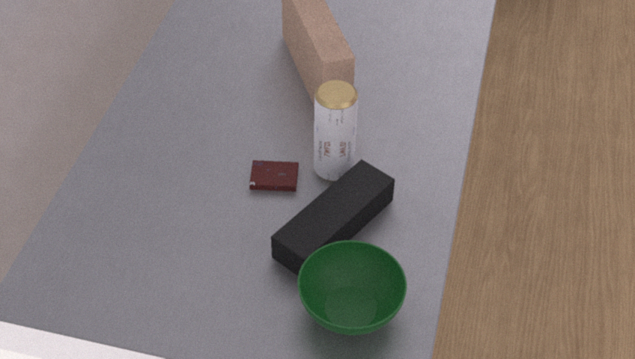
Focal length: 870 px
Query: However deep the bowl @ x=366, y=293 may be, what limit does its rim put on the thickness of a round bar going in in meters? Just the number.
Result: 0.12
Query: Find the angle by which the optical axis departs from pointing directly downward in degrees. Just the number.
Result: 43
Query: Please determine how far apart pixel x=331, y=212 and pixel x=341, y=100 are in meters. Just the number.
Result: 0.14
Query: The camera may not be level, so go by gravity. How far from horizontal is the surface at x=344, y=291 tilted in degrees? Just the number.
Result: 0
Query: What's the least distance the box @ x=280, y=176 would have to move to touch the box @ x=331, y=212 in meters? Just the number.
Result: 0.05
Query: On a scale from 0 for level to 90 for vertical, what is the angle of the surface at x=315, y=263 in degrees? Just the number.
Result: 69
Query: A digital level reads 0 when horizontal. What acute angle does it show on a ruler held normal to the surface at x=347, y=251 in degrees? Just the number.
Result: 21
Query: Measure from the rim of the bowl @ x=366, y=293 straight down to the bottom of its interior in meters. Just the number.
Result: 0.05
